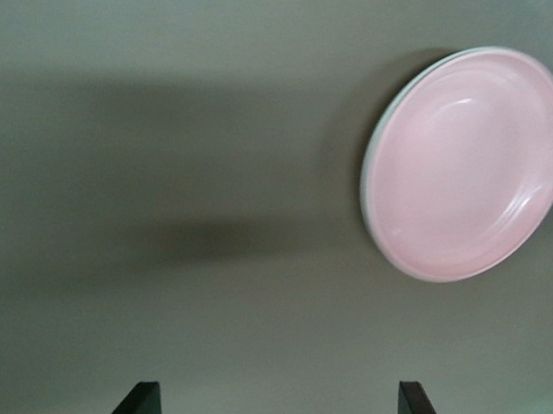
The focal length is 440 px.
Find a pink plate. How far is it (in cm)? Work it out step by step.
Pixel: (464, 170)
Endpoints: (380, 248), (552, 76)
Size in the image = sqrt((552 - 380)^2 + (248 - 76)^2) = 243 px
Real size ≈ 20.4 cm
Distance = focal length * real size / size in the image = 440 * 20.4 / 243 = 36.9 cm
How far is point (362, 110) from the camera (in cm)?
34.5
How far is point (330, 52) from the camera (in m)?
0.319
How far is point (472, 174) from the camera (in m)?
0.393
